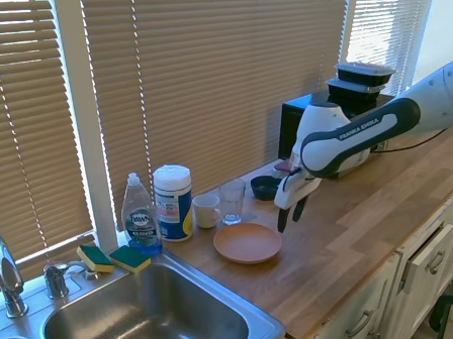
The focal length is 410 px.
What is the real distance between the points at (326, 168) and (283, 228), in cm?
27.4
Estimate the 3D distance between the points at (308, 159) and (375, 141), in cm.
14.0
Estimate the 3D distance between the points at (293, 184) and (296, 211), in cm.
18.5
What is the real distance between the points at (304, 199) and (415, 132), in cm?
39.7
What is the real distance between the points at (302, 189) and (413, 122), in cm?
35.3
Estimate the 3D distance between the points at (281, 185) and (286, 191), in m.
0.020
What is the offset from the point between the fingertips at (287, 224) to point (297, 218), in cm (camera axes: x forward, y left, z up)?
2.1, -3.3, 1.7
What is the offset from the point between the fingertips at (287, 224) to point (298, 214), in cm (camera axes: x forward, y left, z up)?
1.4, -3.4, 2.8
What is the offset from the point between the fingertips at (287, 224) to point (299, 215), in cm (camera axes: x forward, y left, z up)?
1.3, -3.7, 2.5
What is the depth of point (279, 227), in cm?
110.0
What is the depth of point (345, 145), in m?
0.816
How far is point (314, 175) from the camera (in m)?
0.883
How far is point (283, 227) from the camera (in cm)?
109.0
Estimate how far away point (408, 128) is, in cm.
74.4
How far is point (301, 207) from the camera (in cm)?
113.8
